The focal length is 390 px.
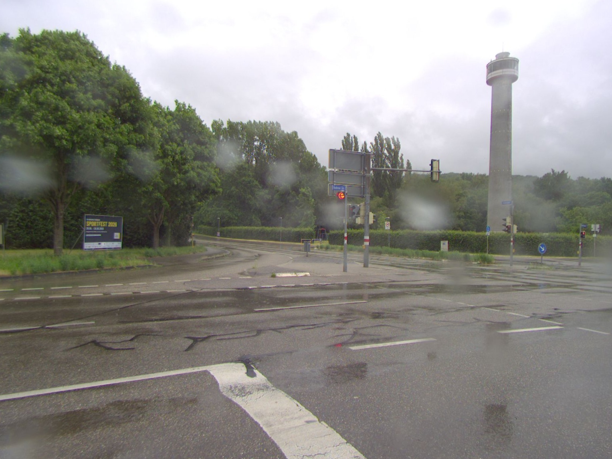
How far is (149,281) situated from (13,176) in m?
15.6

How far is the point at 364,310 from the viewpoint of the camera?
69.3 ft

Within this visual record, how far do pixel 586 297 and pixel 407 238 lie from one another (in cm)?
4449

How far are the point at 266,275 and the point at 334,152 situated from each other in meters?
9.55

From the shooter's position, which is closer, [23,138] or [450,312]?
[450,312]

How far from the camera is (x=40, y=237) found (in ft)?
121

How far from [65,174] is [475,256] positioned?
2910cm

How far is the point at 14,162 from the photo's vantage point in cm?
1891

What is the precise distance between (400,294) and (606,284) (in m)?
8.72

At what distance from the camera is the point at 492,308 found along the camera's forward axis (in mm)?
8402

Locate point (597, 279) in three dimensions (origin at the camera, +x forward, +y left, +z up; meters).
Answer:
(15.70, -11.35, -1.87)

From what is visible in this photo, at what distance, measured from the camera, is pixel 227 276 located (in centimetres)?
1379

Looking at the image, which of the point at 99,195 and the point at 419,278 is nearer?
the point at 419,278

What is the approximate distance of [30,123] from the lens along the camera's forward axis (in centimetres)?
1708

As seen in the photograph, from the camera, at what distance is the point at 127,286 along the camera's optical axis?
11026 mm

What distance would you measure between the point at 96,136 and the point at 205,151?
11.8 meters

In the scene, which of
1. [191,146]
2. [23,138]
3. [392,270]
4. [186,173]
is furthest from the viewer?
[191,146]

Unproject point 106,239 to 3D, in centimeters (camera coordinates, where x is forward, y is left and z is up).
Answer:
(2625, 1349, -66)

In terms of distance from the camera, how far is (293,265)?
1849cm

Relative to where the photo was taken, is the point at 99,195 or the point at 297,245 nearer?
the point at 99,195

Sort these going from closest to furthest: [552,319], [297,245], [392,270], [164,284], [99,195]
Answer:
[552,319], [164,284], [392,270], [99,195], [297,245]

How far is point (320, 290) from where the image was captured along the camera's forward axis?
1117 centimetres

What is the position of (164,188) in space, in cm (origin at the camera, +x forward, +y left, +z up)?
(3041, 1104, 306)
